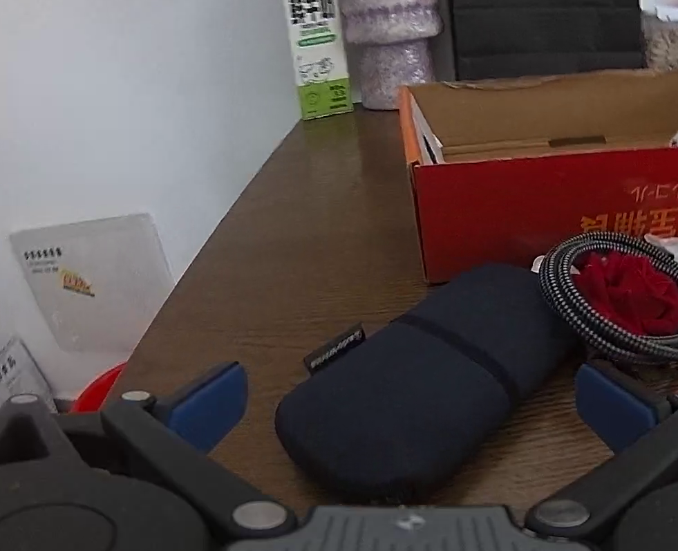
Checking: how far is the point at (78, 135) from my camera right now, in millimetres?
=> 867 millimetres or so.
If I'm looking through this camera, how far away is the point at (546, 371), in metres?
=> The camera is 0.194 metres from the point at (546, 371).
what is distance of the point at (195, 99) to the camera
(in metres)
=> Depth: 0.803 metres.
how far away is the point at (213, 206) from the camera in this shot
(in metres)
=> Maybe 0.902 metres.
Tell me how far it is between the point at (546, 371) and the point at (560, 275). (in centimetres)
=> That's roughly 4.1 centimetres.
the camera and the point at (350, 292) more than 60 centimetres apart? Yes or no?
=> no
